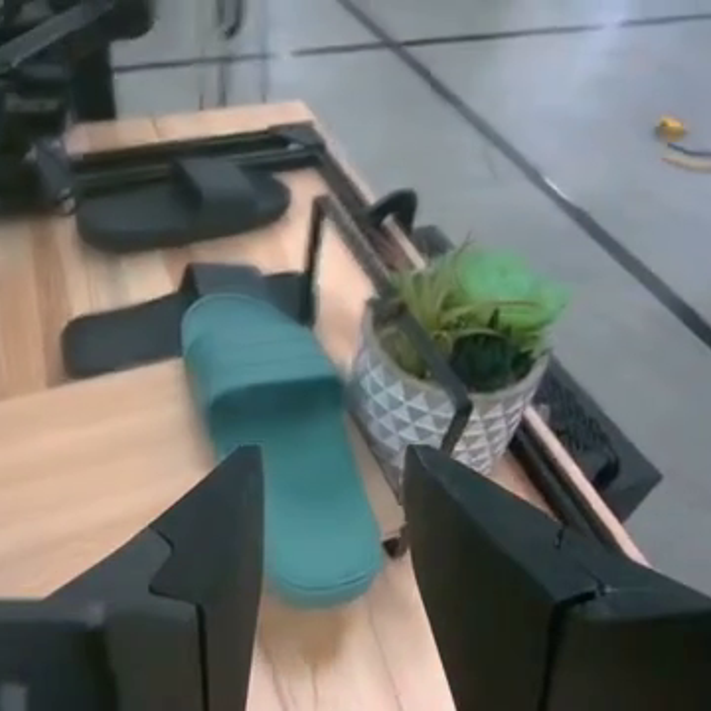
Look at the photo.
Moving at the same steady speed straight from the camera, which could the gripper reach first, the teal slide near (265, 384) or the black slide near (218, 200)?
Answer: The teal slide
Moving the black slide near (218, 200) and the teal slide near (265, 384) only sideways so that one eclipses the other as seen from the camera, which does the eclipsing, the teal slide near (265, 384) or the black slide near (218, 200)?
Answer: The teal slide
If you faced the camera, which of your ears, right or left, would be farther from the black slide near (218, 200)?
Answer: Left
